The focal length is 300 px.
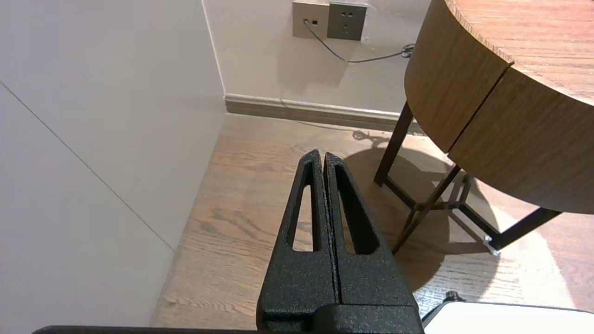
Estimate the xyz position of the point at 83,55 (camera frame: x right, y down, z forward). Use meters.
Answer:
(-0.336, -0.181, 0.469)

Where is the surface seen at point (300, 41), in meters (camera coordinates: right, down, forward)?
(0.008, -0.379, 0.885)

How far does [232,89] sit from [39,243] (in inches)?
31.22

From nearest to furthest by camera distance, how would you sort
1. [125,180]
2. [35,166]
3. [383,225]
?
1. [35,166]
2. [125,180]
3. [383,225]

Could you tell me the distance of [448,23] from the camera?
1.221 ft

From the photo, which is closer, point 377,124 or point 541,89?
point 541,89

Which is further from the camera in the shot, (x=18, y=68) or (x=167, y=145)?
(x=167, y=145)

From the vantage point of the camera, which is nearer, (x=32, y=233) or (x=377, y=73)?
(x=32, y=233)

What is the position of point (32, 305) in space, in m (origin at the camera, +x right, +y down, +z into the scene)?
(-0.404, 0.205, 0.458)

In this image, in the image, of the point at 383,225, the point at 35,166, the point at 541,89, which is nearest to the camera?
the point at 541,89

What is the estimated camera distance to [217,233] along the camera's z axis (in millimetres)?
935

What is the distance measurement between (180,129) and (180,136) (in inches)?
0.83

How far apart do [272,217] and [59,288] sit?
0.56 m

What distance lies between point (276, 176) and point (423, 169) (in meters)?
0.53

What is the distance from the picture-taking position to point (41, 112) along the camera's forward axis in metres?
0.42

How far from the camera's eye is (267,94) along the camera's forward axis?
1.10 meters

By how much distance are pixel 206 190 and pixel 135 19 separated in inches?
22.77

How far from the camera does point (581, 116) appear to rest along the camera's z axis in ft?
0.95

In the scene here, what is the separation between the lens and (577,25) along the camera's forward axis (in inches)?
14.01

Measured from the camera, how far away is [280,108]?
114.9cm

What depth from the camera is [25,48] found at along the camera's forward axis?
1.249ft

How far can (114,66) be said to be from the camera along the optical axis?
0.54 meters

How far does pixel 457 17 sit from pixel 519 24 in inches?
2.80
